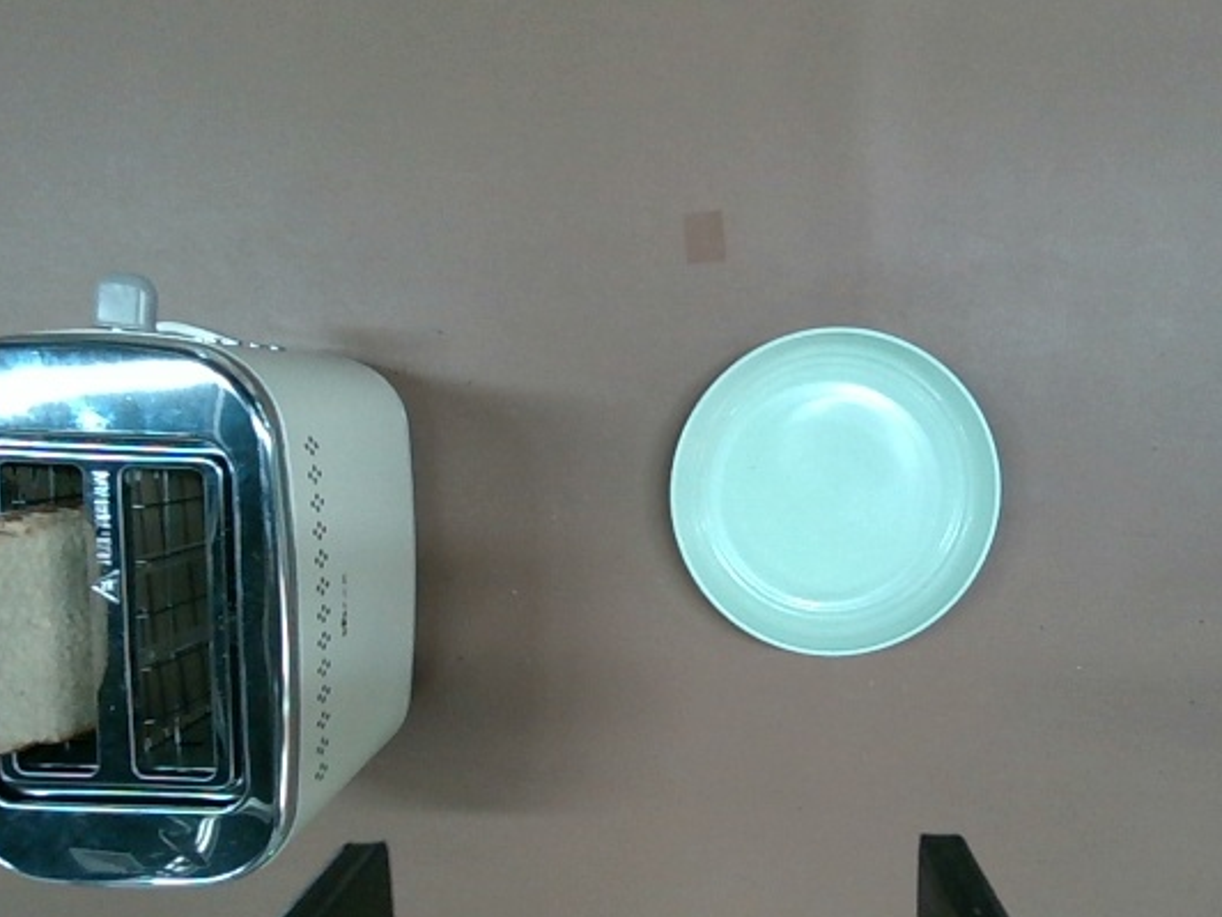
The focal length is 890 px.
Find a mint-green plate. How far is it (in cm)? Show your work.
Pixel: (834, 483)
Edges: (671, 491), (998, 491)
Span in pixels = 998 - 671 = 327 px
Real span ≈ 19.8 cm
Depth = focal length · real span / span in pixels = 890 · 19.8 / 327 = 53.9 cm
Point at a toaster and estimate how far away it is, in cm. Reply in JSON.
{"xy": [237, 472], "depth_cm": 37.6}
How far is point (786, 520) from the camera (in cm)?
55.4
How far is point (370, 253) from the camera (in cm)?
53.9
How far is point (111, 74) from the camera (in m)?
0.53
